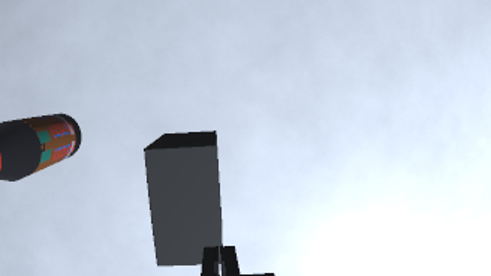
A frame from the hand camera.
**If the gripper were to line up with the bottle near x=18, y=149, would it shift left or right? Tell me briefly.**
Going by the photo, left.

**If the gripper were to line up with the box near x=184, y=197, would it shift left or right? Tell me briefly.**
Going by the photo, left.

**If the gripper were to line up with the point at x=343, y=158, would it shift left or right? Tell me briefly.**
Going by the photo, right.

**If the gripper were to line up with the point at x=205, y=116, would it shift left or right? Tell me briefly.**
Going by the photo, left.

